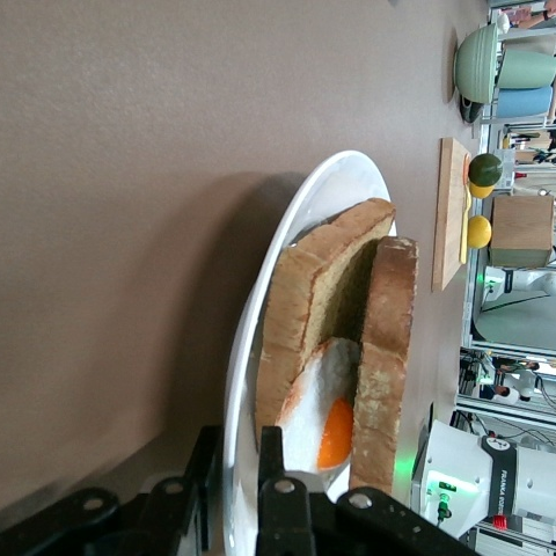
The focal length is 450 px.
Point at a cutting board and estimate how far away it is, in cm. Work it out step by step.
Location: (450, 249)
Opposite edges: (447, 284), (457, 142)
Size in pixels = √((457 - 447)² + (284 - 142)²) = 142 px
Physical size ≈ 23.5 cm
Depth = focal length · physical size / size in pixels = 450 · 23.5 / 142 = 74.5 cm
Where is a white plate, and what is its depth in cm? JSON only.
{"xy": [348, 180], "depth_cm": 21.6}
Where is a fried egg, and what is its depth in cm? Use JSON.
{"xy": [316, 416], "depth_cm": 19.2}
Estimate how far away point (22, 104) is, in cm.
10.0
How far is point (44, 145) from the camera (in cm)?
10.6
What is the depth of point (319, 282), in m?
0.161
